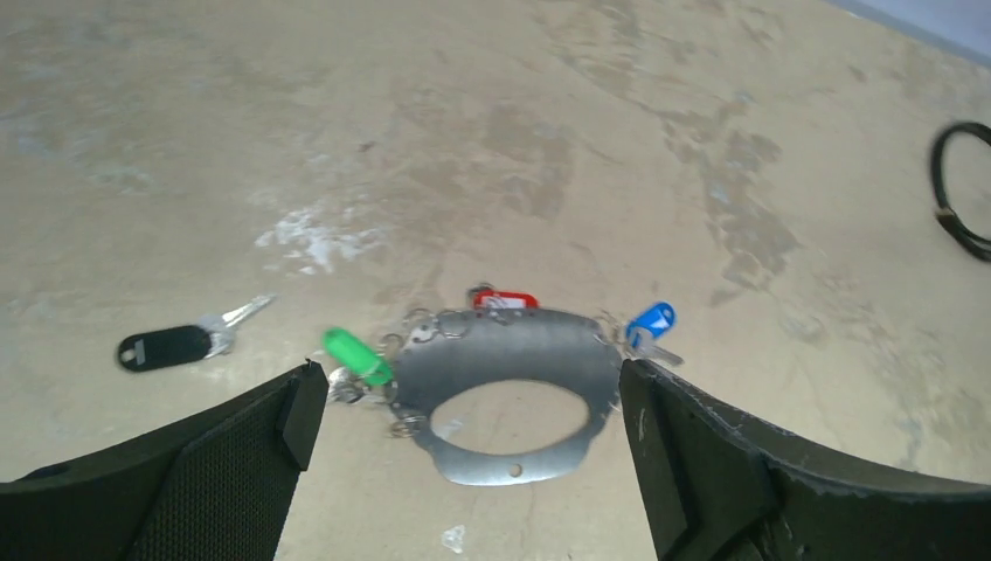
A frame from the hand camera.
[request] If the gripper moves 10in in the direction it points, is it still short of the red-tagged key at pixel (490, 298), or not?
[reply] no
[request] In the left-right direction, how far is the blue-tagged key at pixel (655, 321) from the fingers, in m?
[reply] right: 0.13m
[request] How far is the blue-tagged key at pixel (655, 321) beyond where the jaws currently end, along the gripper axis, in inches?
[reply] 6in
